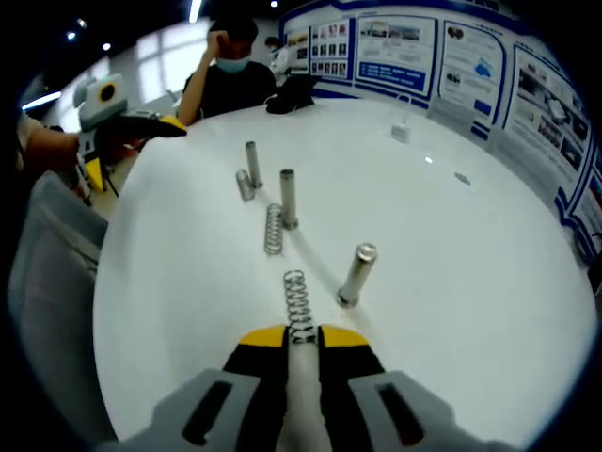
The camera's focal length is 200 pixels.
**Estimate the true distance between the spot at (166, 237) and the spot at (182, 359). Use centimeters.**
13.0 cm.

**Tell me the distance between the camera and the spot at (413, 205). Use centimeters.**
21.7 cm.

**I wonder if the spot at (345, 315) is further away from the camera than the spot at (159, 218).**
No.

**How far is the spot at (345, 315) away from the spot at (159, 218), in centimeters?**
23.3 cm.

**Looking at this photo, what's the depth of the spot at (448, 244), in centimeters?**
17.5 cm.

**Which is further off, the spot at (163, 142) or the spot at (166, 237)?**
The spot at (163, 142).

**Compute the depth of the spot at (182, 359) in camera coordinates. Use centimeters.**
10.0 cm.

